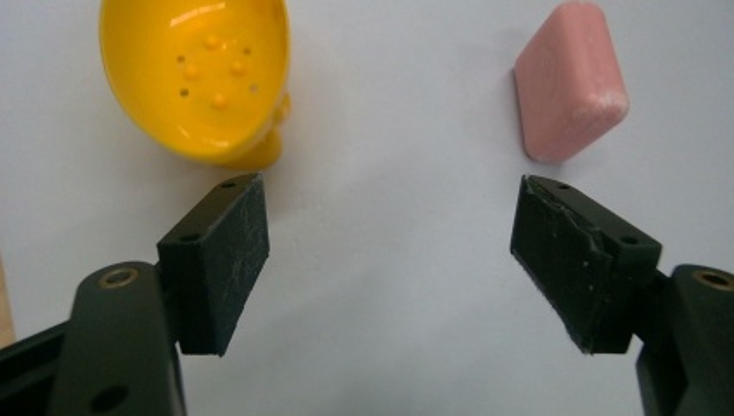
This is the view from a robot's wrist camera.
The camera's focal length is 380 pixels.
Depth-wise, which is further back, the surface at (92,300) or the surface at (468,349)?
the surface at (468,349)
How far is the soap at (570,82) from me, looking through this camera? A rough figure will do.
7 in
Based on this photo, what's the distance between the dish at (198,78) and the soap at (570,82)? A rough figure will do.
7 in
Estimate depth: the surface at (681,155). A rough figure will do.
10 in
